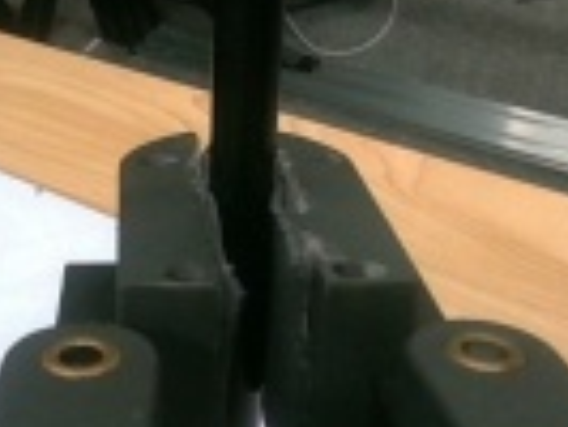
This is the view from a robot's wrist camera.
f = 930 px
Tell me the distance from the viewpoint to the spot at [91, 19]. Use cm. 160.2
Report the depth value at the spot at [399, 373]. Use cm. 7.8
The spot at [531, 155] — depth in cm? 130.0
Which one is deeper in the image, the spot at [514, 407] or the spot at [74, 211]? spot at [74, 211]
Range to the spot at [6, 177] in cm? 41.8
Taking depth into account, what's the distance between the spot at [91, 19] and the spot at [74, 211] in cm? 127.7
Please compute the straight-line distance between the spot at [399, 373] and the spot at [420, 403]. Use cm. 0.4
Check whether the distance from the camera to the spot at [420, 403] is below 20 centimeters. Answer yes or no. yes
